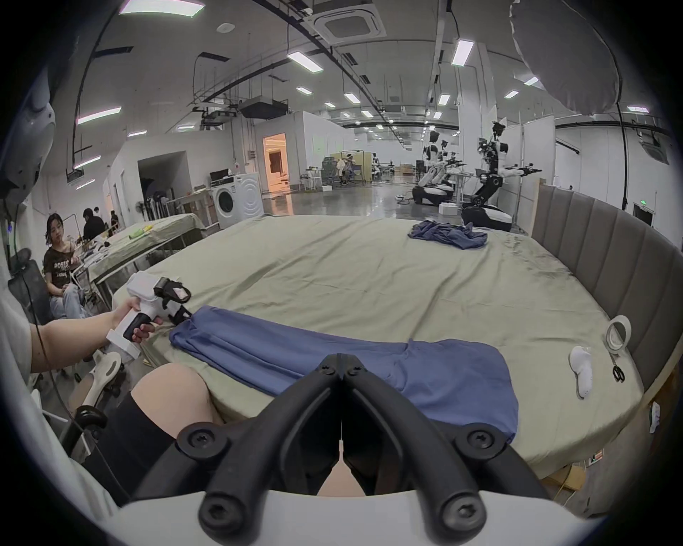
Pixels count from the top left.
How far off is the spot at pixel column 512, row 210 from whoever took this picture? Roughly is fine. 265 cm
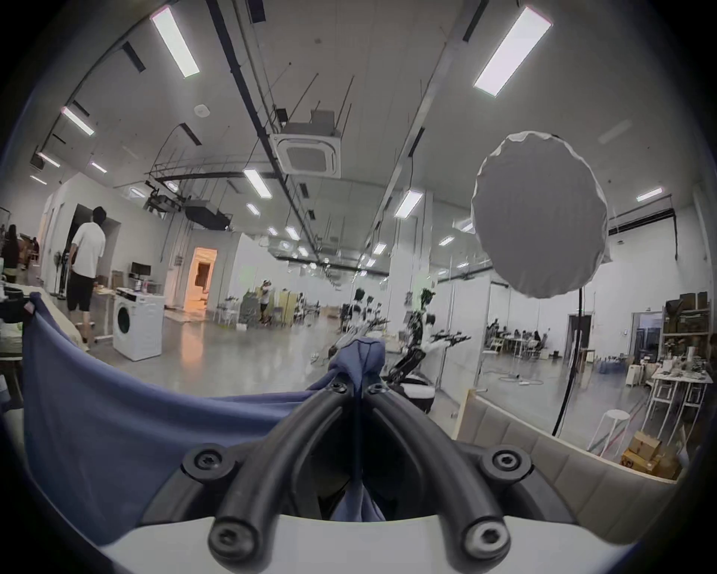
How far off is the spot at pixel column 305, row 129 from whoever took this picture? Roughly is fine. 246 cm
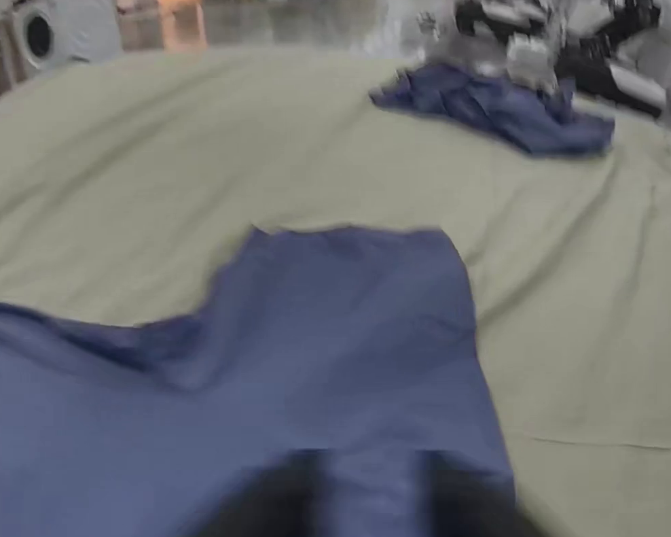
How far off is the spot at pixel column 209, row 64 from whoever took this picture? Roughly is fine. 66 cm
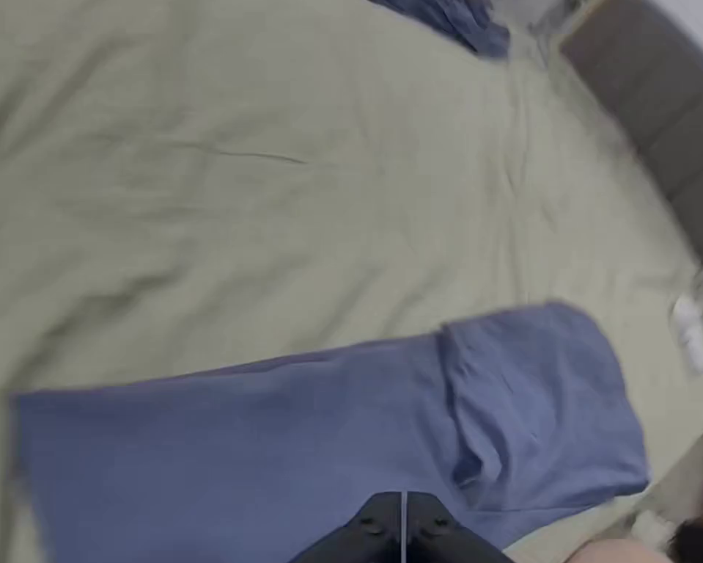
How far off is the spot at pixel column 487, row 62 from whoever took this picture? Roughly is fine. 74 cm
